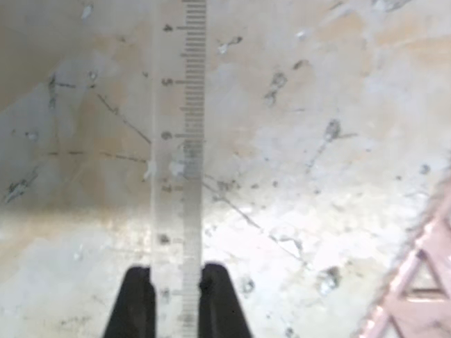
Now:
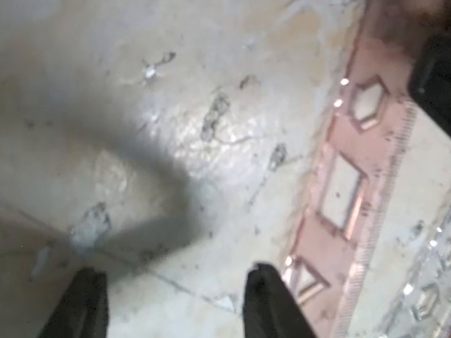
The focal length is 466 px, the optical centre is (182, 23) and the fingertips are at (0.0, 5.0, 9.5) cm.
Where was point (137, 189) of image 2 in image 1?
[216, 134]
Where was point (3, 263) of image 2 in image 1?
[127, 164]
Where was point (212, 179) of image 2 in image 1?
[274, 137]
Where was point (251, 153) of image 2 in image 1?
[308, 123]
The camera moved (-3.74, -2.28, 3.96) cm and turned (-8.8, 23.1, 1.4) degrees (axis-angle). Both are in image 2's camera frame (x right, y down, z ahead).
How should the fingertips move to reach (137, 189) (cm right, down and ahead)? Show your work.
Same point in image 1: (216, 134)
Lens distortion: small
With the camera's turn undone = (216, 134) rotated by (8.8, -23.1, -1.4) degrees = (25, 65)
Shift in y = 65 - 189 = -124 px
Pixels from centre = 65 - 23 = 42 px
Depth = (focal length × move down - pixels from centre × move ahead) / shift = (466 × (-2.28) - 42 × 3.96) / (-124) = (-1062.48 - 166.32) / (-124) = -1228.8 / (-124) = 9.9 cm
Right of the camera ≈ -0.9 cm
Down from the camera ≈ 3.3 cm
Offset = (right, down, depth) - fingertips = (-0.9, 3.3, 9.9) - (0.0, 5.0, 9.5) = (-0.9, -1.7, 0.4) cm
If I closed now, would that point be between the fingertips? maybe
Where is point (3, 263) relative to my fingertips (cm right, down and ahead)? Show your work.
Same point in image 1: (127, 164)
Lens distortion: small
With the camera's turn undone = (127, 164) rotated by (8.8, -23.1, -1.4) degrees = (-76, 106)
Shift in y = 106 - 263 = -157 px
Pixels from centre = 106 - 23 = 83 px
Depth = (focal length × move down - pixels from centre × move ahead) / shift = (466 × (-2.28) - 83 × 3.96) / (-157) = (-1062.48 - 328.68) / (-157) = -1391.16 / (-157) = 8.9 cm
Right of the camera ≈ -3.4 cm
Down from the camera ≈ 4.3 cm
Offset = (right, down, depth) - fingertips = (-3.4, 4.3, 8.9) - (0.0, 5.0, 9.5) = (-3.4, -0.7, -0.6) cm
If I closed now, would that point be between the fingertips? maybe
